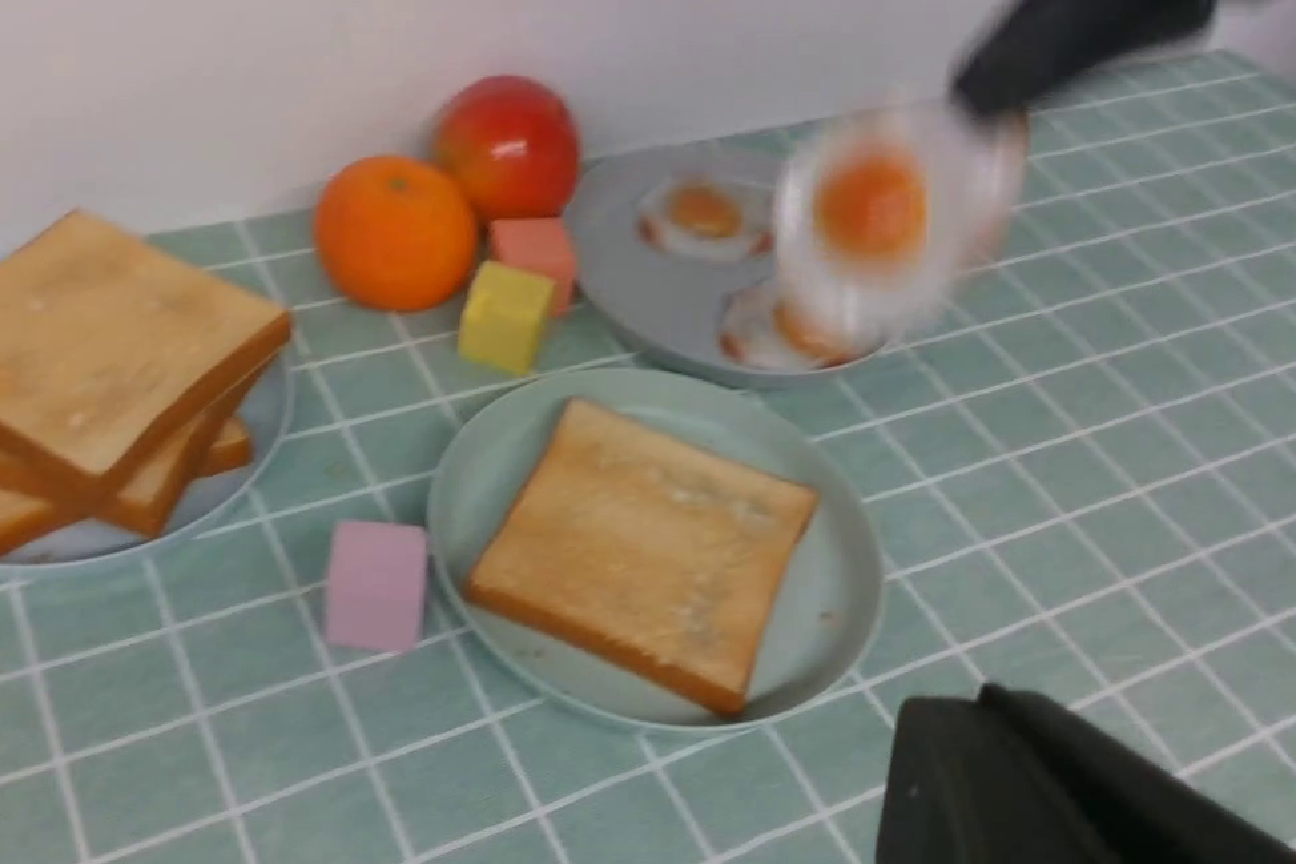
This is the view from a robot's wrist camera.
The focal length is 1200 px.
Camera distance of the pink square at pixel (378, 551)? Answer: 0.449 m
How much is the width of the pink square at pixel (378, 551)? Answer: 0.037 m
